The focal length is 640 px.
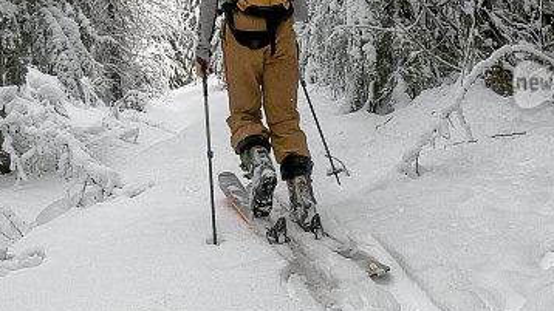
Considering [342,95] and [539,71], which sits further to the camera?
[342,95]

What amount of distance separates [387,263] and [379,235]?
34cm

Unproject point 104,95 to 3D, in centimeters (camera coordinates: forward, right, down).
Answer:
(1267, -351, -123)

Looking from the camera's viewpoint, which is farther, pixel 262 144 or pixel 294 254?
pixel 262 144

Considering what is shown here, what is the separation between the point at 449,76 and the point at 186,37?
12.7 m

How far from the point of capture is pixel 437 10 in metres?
6.58

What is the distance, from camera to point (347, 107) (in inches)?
375

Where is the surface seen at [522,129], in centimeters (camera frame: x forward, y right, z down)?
(528, 196, -23)

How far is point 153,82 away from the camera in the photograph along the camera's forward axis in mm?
16434

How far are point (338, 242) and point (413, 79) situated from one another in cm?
476

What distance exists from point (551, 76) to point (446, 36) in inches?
69.2

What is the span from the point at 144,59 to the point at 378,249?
1318 cm

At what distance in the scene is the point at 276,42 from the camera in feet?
16.1

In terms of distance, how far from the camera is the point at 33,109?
4.85 m

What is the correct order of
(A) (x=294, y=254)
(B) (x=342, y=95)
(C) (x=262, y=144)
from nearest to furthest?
1. (A) (x=294, y=254)
2. (C) (x=262, y=144)
3. (B) (x=342, y=95)

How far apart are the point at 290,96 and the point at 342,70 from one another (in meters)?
4.47

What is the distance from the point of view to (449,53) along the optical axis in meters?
7.84

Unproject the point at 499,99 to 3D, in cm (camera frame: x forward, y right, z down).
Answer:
(603, 204, -53)

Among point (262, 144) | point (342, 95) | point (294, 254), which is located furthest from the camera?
point (342, 95)

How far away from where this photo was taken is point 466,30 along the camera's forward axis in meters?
6.04

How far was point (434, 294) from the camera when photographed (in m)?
3.39

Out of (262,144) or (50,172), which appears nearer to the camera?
(262,144)

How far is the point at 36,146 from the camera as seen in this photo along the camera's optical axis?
510cm
